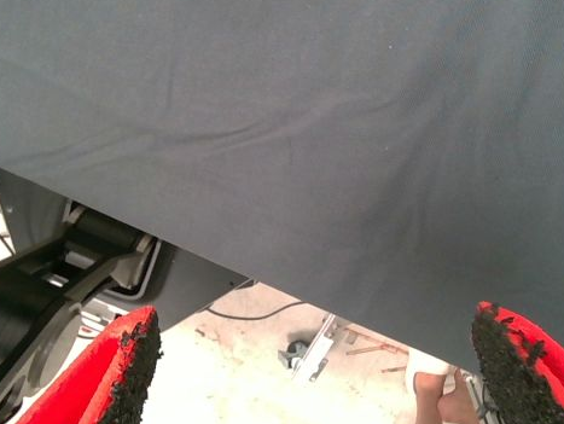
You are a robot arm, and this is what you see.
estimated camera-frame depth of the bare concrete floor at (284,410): 157.8 cm
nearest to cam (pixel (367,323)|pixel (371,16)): Pixel (371,16)
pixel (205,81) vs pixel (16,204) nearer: Pixel (205,81)
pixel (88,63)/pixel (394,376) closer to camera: Pixel (88,63)
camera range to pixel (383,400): 153.2 cm
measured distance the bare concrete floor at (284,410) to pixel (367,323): 140.0 cm
